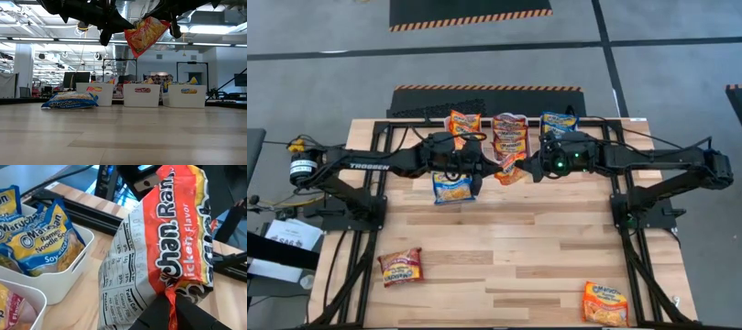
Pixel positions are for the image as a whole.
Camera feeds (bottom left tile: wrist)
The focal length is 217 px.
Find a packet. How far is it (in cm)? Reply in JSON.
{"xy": [174, 230], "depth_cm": 10.9}
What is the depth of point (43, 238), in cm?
33.9
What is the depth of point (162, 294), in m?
0.102
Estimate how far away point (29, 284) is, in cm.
31.9
